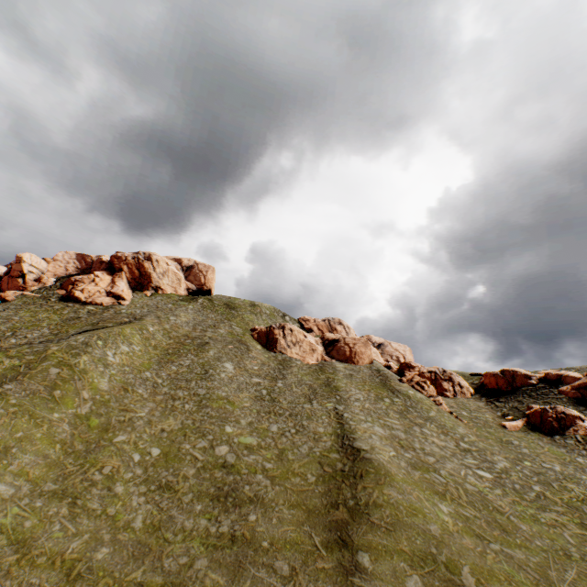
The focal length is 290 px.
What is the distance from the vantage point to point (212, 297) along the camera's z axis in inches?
3105

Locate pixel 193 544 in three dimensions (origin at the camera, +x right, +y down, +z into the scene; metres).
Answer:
(-6.04, 15.22, 17.81)

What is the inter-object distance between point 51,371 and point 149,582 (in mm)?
23242

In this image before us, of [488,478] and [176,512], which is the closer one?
[176,512]

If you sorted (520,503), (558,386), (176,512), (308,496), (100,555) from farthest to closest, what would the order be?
1. (558,386)
2. (520,503)
3. (308,496)
4. (176,512)
5. (100,555)

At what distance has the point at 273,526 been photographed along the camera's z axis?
19250mm

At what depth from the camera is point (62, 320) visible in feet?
172

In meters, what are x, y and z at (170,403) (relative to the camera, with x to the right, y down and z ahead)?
(-13.83, 12.29, 32.91)

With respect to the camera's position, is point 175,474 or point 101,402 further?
point 101,402

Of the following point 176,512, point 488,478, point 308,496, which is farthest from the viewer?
point 488,478

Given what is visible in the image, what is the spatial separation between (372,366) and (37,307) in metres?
63.6

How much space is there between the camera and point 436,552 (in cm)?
1780

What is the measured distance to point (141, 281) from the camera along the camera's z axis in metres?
71.2

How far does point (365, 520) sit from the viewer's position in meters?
19.8

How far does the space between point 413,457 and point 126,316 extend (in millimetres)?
53017

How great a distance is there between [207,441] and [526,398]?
160 ft

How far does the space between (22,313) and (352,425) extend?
58.8 m

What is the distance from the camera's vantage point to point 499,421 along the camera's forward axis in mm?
41594

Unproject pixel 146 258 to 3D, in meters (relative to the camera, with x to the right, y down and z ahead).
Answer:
(-36.90, -8.85, 73.56)

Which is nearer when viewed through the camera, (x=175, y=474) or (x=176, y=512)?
(x=176, y=512)

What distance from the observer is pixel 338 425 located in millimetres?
32156

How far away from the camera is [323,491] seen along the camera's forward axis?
22.7 metres

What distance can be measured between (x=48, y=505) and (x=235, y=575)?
1278 cm
